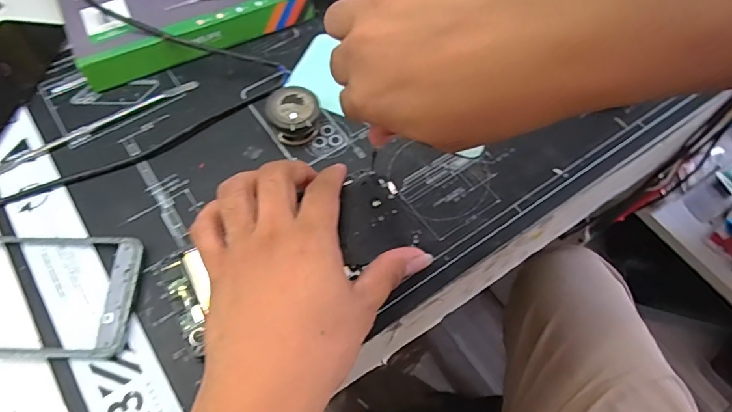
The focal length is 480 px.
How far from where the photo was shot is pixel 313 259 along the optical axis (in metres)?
0.25

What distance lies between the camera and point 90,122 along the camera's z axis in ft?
1.18

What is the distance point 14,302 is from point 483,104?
0.30m

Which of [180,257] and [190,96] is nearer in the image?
[180,257]

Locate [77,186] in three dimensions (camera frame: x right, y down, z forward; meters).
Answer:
(-0.205, -0.014, 0.333)

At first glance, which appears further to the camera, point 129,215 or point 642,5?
point 129,215

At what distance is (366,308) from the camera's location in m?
0.26

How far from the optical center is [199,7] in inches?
14.96

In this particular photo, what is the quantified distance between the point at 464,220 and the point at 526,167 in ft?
0.22

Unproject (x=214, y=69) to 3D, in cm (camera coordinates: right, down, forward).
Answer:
(-12.4, -11.1, 38.9)

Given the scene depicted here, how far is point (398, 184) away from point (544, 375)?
31.8 centimetres

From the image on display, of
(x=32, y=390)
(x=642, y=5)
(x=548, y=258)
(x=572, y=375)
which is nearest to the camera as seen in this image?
(x=642, y=5)

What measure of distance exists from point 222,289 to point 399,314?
11.2 cm

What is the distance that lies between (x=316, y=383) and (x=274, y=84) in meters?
0.24

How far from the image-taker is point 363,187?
33.3 centimetres

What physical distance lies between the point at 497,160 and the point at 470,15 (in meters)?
0.19

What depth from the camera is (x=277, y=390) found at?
0.22 m

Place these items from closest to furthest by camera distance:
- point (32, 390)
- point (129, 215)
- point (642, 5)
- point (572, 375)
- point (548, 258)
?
point (642, 5) < point (32, 390) < point (129, 215) < point (572, 375) < point (548, 258)

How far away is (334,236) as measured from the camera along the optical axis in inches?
10.53

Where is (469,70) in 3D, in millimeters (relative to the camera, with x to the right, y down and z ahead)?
(40, -53, 192)

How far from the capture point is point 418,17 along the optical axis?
19.6cm

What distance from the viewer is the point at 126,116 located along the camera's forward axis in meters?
0.36
